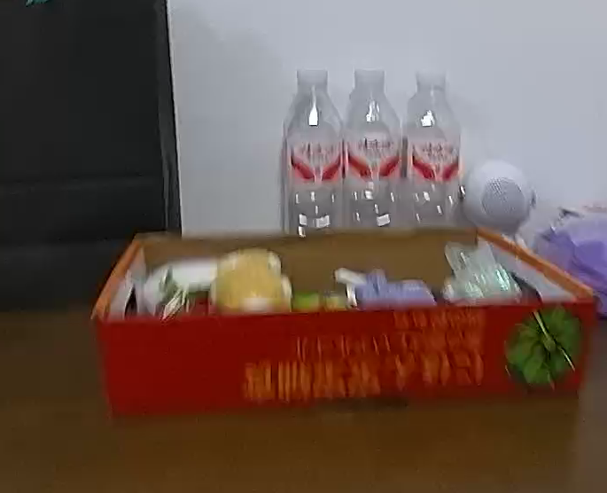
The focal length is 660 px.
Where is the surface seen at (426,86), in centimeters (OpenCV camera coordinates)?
(13.1, -17.3, 68.5)

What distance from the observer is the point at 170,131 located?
2.188 feet

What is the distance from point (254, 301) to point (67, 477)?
0.689 ft

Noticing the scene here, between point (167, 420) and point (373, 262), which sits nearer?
point (167, 420)

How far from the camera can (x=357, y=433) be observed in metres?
0.374

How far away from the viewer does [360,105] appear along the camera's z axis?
0.689m

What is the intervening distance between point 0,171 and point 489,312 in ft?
1.528

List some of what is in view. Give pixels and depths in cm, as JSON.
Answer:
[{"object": "black paper bag", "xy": [49, 146], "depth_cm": 59.2}, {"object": "red cardboard box", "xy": [338, 363], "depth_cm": 39.4}]

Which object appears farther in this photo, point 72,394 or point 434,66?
point 434,66

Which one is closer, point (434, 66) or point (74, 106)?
point (74, 106)

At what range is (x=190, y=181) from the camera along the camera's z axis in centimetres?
72.4

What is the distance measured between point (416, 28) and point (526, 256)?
31.4 centimetres

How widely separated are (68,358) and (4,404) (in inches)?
3.46

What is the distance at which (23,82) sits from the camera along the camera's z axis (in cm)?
58.1

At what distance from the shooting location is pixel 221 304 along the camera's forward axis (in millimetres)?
507

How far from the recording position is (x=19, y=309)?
615 millimetres

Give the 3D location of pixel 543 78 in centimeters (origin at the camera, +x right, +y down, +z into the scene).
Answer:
(28.0, -20.5, 72.7)

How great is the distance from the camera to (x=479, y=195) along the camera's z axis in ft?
2.256
